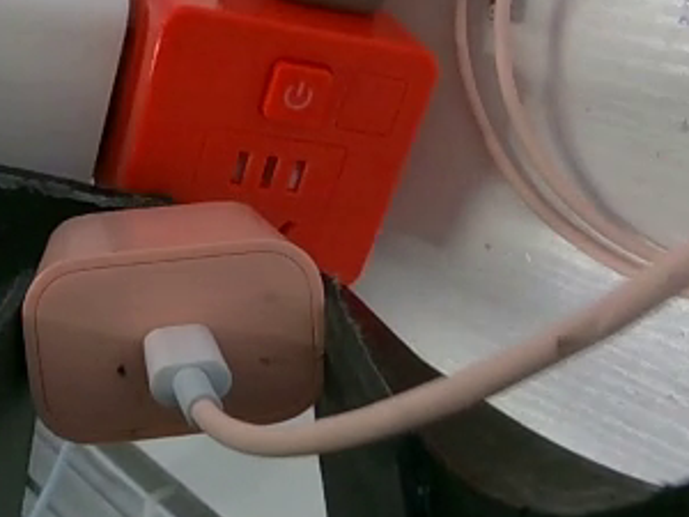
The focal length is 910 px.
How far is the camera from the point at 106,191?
171 mm

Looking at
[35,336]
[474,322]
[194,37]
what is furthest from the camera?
[474,322]

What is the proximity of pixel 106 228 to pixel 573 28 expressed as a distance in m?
0.109

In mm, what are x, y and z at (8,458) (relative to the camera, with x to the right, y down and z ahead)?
(-45, 27, 117)

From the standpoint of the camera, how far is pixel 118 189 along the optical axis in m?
0.174

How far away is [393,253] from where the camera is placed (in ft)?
0.772

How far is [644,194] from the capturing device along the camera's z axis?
7.45 inches

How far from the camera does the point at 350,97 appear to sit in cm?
17.5

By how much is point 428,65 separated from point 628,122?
0.142 feet

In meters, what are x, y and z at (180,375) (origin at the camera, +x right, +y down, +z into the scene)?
(-0.021, 0.015, 0.116)

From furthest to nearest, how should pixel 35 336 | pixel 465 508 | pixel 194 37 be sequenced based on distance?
pixel 194 37, pixel 35 336, pixel 465 508

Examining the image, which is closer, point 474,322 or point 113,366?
point 113,366

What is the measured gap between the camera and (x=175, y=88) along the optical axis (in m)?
0.166

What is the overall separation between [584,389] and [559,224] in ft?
0.118

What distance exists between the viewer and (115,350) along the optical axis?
12.4cm

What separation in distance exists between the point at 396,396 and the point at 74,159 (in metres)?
0.106

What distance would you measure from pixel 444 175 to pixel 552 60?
0.038 metres

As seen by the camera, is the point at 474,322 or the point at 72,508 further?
the point at 72,508

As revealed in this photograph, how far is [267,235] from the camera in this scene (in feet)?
0.426

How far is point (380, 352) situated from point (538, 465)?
0.035 metres

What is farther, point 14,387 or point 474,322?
point 474,322

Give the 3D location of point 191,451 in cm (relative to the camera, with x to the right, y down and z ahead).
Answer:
(-5.3, 6.6, 30.9)

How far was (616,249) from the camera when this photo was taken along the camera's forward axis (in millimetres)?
195
